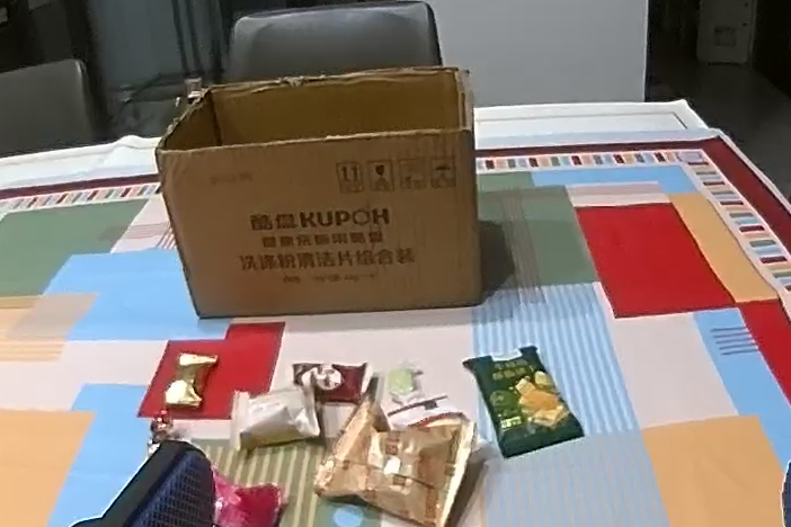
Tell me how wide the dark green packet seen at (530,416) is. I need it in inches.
About 2 in
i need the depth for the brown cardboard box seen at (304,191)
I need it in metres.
About 0.47 m
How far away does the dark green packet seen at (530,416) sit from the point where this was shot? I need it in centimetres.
About 42 cm
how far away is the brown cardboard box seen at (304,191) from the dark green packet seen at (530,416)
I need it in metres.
About 0.22 m
